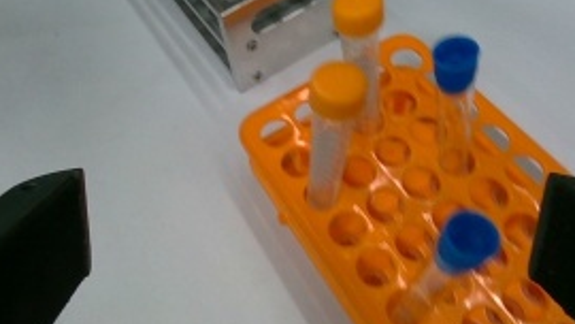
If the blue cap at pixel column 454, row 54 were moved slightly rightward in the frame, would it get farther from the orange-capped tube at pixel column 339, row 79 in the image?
Yes.
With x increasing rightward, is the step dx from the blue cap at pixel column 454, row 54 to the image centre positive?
No.
